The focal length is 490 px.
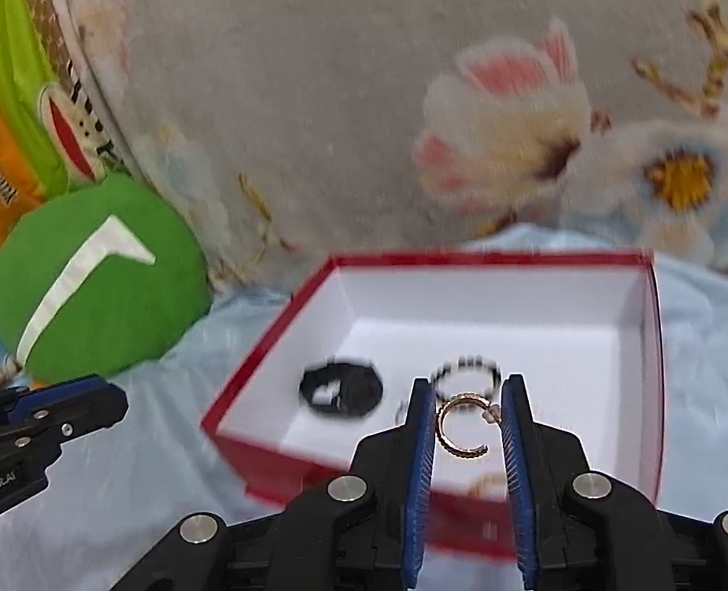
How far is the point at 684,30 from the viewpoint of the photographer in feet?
0.91

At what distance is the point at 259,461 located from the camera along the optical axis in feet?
1.13

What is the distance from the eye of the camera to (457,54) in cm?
37.6

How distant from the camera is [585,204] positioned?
43.1 cm

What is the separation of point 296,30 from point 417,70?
0.421ft

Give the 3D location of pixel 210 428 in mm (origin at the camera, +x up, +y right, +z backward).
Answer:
(-100, -120, -351)

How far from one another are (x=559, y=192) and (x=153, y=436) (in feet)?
1.64

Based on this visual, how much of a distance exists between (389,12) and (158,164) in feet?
1.36

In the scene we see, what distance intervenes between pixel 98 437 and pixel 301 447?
0.28m

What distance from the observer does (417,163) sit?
0.47 meters

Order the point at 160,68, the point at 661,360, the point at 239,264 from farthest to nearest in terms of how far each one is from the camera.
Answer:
the point at 239,264 → the point at 160,68 → the point at 661,360

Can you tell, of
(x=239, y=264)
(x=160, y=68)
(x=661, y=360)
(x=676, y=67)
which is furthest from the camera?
(x=239, y=264)

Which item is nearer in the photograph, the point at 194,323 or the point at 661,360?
the point at 661,360

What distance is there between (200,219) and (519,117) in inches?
18.08

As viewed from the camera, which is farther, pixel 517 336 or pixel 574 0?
pixel 517 336

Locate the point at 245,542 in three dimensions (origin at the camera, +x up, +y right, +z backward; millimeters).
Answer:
(-42, -22, -76)

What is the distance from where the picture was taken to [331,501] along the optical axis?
0.253 feet

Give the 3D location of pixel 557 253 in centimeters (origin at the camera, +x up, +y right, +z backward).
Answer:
(3.7, 16.9, -40.3)

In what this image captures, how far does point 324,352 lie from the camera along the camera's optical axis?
51.0cm

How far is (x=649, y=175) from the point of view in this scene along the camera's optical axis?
378mm

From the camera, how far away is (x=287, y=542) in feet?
0.22

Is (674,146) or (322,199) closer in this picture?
(674,146)

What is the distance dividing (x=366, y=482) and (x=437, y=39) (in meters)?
0.39
